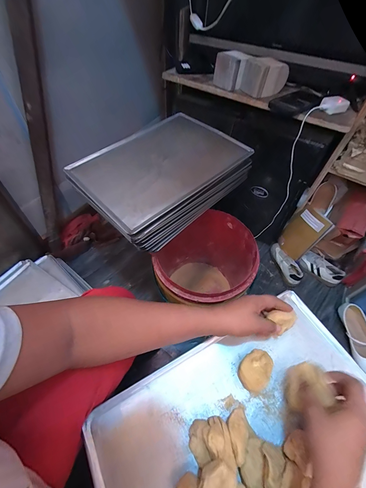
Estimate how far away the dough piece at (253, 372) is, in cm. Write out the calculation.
Opposite edges: (255, 349), (255, 395)
Real size ~ 7.9 cm
Size in the image = 395 - 349 = 46 px
Focal length ~ 220 px
Distance = focal length * real size / size in the image = 220 * 7.9 / 46 = 37.8 cm
